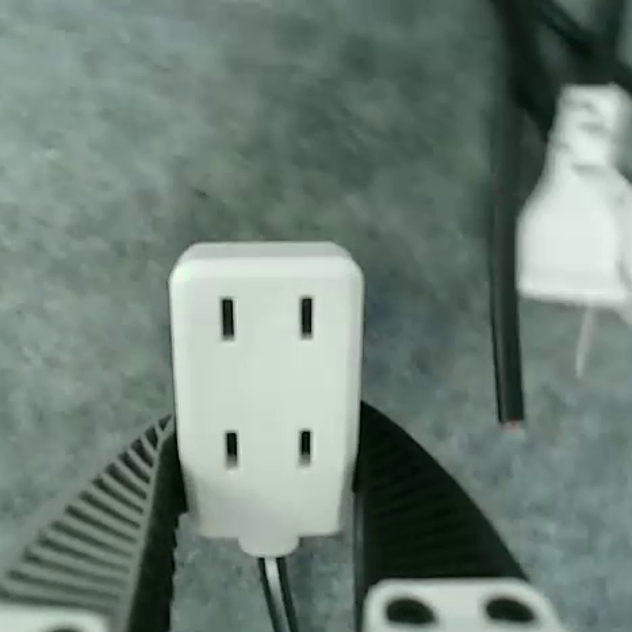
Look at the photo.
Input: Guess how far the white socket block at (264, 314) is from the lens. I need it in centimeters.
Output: It's 9.5 cm away.
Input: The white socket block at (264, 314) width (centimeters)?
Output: Close to 3.0 cm.
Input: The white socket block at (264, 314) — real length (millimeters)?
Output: 55 mm.
